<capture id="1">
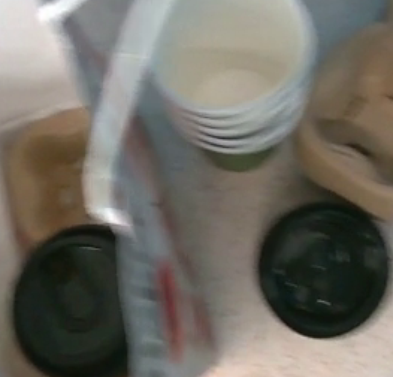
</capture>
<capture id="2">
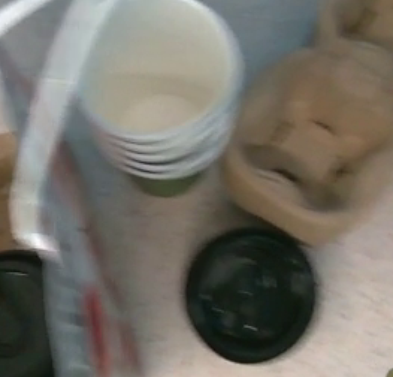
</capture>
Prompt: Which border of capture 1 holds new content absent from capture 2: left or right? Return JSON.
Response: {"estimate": "left"}

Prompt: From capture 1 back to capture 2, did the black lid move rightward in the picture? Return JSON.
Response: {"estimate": "no"}

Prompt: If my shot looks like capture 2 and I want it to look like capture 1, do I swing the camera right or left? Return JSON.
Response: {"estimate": "left"}

